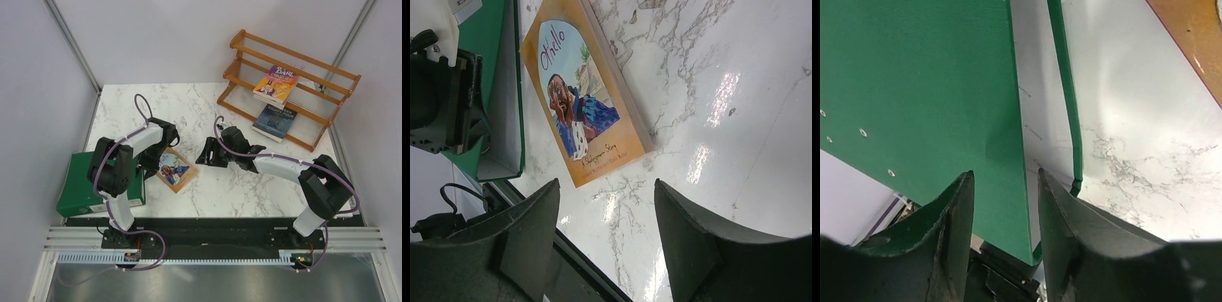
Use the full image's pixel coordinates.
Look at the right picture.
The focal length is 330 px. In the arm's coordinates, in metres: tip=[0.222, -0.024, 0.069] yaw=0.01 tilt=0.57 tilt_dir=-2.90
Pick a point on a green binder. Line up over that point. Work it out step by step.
Green binder: at (887, 45)
Where the gripper would land: (1064, 91)
Gap right in the image ≈ -0.088 m
Gap up in the image ≈ 0.019 m
Image right, in the arm's axes = (cos(yaw), sin(yaw)) = (cos(0.01), sin(0.01)) = (1.000, 0.010)
Image up, in the arm's axes = (-sin(yaw), cos(yaw)) = (-0.010, 1.000)
Move = gap right · image right + gap up · image up = -0.088 · (1.000, 0.010) + 0.019 · (-0.010, 1.000) = (-0.088, 0.018) m
Target = tip + move = (0.222, -0.024) + (-0.088, 0.018) = (0.134, -0.006) m
Distance to move = √((-0.088)² + 0.018²) = 0.090 m
Lined up before the move (within 0.02 m)? 0.090 ≥ 0.02, so no
